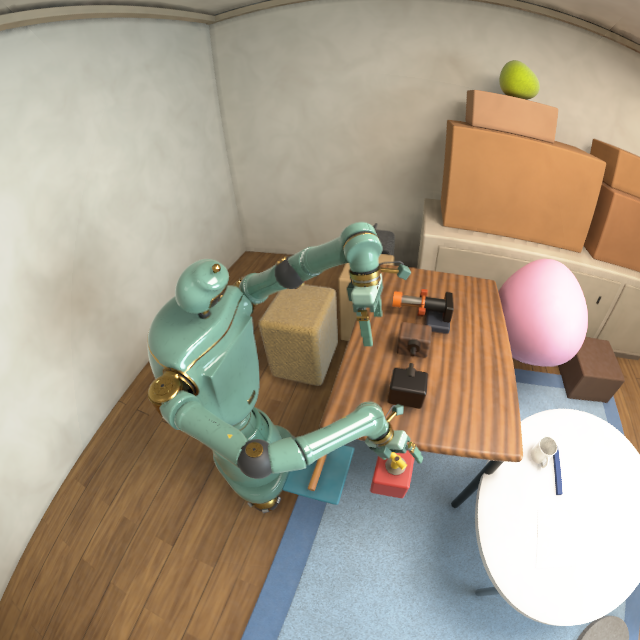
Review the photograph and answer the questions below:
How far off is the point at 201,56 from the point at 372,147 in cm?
195.3

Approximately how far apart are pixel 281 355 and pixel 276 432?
28.00 inches

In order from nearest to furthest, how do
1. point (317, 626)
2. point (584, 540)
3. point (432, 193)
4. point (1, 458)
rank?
point (584, 540) < point (317, 626) < point (1, 458) < point (432, 193)

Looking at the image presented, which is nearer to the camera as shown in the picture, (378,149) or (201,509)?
(201,509)

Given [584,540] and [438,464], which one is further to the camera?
[438,464]

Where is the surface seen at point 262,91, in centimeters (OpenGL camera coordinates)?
(-56.2, 223.2, -250.7)

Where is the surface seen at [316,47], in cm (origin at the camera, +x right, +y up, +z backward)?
(-3.1, 243.8, -210.3)

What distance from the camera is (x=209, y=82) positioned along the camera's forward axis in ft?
7.97

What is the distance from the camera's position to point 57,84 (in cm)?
107.9

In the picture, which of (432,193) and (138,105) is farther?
(432,193)

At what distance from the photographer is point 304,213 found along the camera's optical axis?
10.861 feet

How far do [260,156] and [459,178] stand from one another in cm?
206.4

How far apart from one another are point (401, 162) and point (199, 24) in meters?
2.48

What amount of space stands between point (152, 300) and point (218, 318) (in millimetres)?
1962

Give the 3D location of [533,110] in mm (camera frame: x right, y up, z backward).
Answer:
(1475, 1447, -1500)

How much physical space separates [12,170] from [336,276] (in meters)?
2.98

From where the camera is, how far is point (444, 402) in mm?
1156

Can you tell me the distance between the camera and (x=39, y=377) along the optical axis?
57.17 inches

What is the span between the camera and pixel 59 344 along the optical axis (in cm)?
160.5

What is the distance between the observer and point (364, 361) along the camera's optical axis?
53.31 inches

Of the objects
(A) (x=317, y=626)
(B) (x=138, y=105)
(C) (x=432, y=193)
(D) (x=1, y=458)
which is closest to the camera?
(A) (x=317, y=626)

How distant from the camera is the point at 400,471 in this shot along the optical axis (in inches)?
35.03

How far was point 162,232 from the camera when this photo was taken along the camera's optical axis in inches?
95.95
